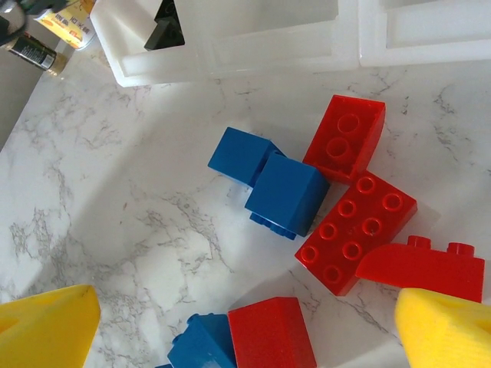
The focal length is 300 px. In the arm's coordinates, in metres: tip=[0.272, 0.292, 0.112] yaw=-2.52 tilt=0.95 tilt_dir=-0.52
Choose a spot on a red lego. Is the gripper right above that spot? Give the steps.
Red lego: pixel (374, 210)
Going straight down, the gripper lands at: (334, 308)
Error right in the picture ≈ 0.032 m
Error up in the picture ≈ 0.047 m
Picture right, in the arm's axes = (cos(yaw), sin(yaw)) = (cos(-2.52), sin(-2.52)) = (-0.813, -0.582)
Picture up, in the arm's axes = (-sin(yaw), cos(yaw)) = (0.582, -0.813)
Move = error right · picture right + error up · picture up = 0.032 · (-0.813, -0.582) + 0.047 · (0.582, -0.813) = (0.001, -0.057) m
Goal = tip + move = (0.272, 0.292) + (0.001, -0.057) = (0.273, 0.235) m
Length of the move = √(0.001² + (-0.057)²) = 0.057 m
Lined up (within 0.02 m)? 0.057 ≥ 0.02, so no
